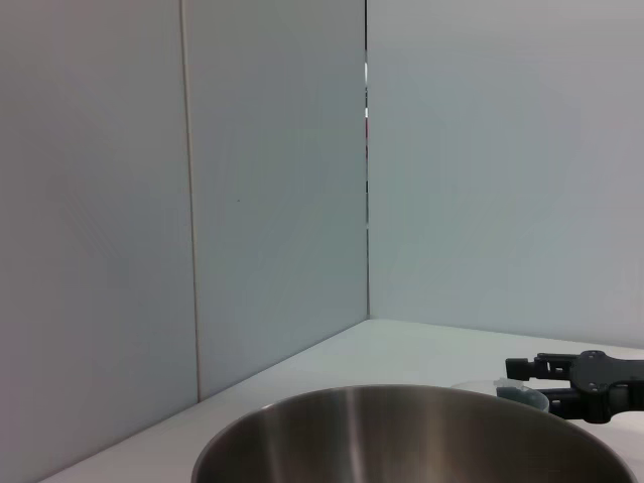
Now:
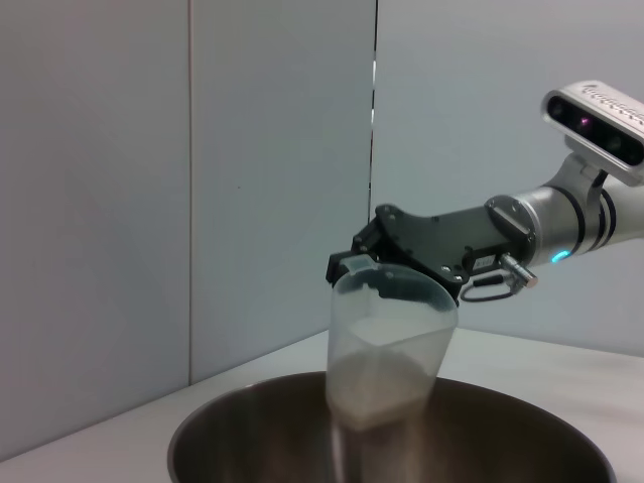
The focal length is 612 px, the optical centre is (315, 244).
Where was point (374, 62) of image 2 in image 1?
[365, 62]
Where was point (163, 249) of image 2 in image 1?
[167, 266]
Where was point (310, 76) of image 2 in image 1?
[304, 81]
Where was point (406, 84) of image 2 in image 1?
[399, 83]
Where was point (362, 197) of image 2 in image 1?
[361, 198]
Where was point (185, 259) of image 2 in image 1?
[190, 274]
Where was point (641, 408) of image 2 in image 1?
out of view
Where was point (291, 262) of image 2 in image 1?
[295, 269]
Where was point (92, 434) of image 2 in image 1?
[106, 457]
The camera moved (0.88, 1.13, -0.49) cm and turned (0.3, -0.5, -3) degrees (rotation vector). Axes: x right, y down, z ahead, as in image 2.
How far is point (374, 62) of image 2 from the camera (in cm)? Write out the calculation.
Same point in image 1: (365, 62)
Lens distortion: small
Corrected for the turn = (365, 62) rotated by (-0.3, 0.5, 3) degrees = (380, 68)
Disparity in x = 380 - 374 = 6 px, too small to triangulate
Depth ≈ 94.2 cm
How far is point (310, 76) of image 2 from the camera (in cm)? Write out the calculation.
Same point in image 1: (304, 81)
Lens distortion: small
Corrected for the turn = (304, 81) rotated by (-0.3, 0.5, 3) degrees = (318, 84)
Disparity in x = 318 - 310 = 8 px, too small to triangulate
Depth ≈ 79.0 cm
